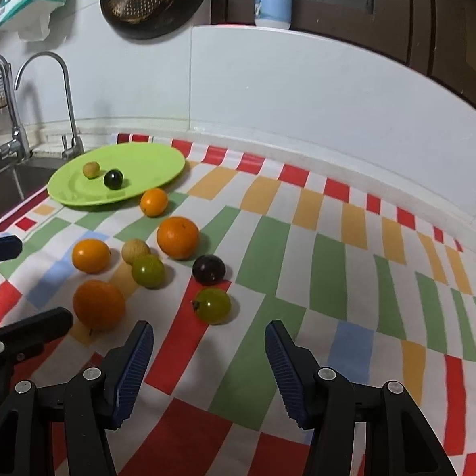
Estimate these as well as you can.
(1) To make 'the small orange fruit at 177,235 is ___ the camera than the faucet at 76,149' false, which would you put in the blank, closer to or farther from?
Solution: Farther from.
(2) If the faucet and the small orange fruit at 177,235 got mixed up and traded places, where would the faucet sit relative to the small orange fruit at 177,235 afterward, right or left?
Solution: Right.
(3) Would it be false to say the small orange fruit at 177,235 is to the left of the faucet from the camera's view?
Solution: Yes.
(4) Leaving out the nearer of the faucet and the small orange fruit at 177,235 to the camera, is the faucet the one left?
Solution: Yes.
